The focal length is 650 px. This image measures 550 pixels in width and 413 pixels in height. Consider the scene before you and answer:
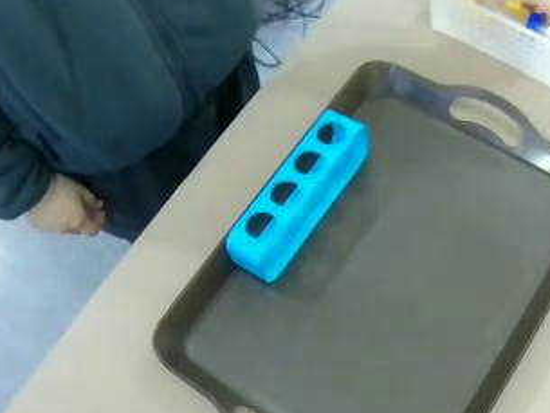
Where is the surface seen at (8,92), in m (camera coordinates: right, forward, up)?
(-0.263, 0.614, 0.120)

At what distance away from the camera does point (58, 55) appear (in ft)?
1.933

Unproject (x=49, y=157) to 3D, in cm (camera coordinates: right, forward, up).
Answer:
(-26.2, 73.6, 6.2)

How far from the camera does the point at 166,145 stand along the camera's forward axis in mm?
817

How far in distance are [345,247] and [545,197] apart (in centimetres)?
21.1

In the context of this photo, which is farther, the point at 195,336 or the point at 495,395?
the point at 195,336

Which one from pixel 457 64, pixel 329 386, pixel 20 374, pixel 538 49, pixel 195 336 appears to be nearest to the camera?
pixel 329 386

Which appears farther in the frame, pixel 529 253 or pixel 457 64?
pixel 457 64

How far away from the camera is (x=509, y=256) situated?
0.594 m

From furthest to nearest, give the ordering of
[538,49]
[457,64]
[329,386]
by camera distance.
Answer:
[457,64] → [538,49] → [329,386]

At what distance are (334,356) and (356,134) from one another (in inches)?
8.16

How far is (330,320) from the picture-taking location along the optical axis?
0.586 metres

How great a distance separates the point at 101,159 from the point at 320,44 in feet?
0.927

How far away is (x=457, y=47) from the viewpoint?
0.724 m

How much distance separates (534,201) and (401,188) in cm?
13.5

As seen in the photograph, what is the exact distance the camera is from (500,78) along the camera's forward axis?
0.698 metres

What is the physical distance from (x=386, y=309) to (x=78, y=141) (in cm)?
36.4

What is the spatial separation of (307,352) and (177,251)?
168 millimetres

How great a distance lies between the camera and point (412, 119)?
0.681 meters

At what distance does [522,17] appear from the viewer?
0.709 metres

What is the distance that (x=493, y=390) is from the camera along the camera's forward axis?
0.516 metres

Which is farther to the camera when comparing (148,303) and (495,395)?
(148,303)

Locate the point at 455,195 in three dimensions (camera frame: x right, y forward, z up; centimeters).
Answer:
(17.7, 63.1, 1.3)
